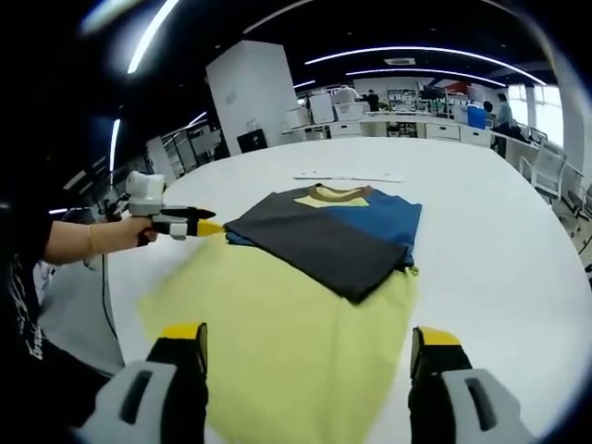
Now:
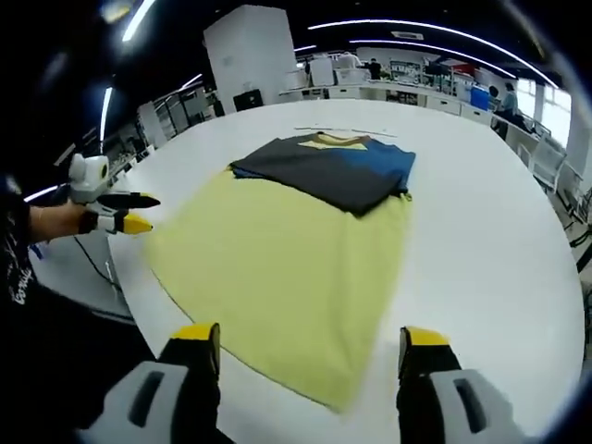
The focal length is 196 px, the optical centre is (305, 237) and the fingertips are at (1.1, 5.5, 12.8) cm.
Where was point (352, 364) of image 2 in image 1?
out of view
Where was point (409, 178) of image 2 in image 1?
[415, 242]
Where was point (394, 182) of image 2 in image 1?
[399, 254]
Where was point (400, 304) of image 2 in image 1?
[395, 406]
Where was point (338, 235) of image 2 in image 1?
[331, 329]
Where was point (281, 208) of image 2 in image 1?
[272, 290]
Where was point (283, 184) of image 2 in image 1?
[276, 257]
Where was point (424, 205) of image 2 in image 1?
[431, 276]
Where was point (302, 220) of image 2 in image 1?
[293, 308]
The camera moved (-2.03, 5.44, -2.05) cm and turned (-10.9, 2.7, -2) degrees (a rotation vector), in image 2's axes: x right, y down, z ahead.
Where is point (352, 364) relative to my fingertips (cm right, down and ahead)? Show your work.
Same point in image 1: out of view, so can't triangulate
Depth by eye: about 11.2 cm
Right of the camera: about 3.3 cm
Down from the camera: about 8.8 cm
From the fingertips = (right, down, depth) - fingertips = (3.3, 8.8, 11.2) - (1.1, 5.5, 12.8) = (2.2, 3.3, -1.6) cm
If I closed now, would that point be between the fingertips? no
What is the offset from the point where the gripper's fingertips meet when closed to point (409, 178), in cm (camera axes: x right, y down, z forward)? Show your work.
Same point in image 1: (415, 242)
Lens distortion: too large to triangulate
Depth by eye: about 25.2 cm
Right of the camera: about 15.5 cm
Down from the camera: about -8.8 cm
From the fingertips = (right, down, depth) - fingertips = (15.5, -8.8, 25.2) - (1.1, 5.5, 12.8) = (14.4, -14.3, 12.4) cm
If I closed now, would that point be between the fingertips? no
